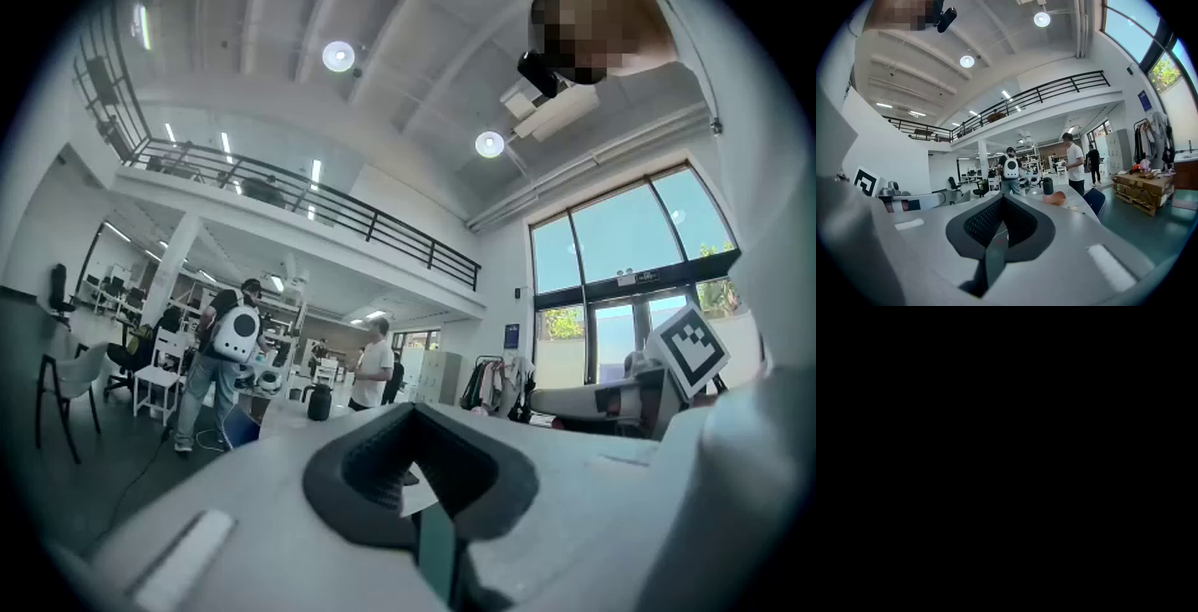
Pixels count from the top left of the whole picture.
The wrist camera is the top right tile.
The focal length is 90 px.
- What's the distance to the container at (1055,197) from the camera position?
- The depth is 0.8 m.
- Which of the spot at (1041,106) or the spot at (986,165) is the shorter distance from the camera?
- the spot at (1041,106)
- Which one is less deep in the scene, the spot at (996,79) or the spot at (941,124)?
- Closer: the spot at (996,79)
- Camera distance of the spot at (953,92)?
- It's about 4.6 m away.
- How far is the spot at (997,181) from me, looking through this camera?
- Close to 2.7 m.
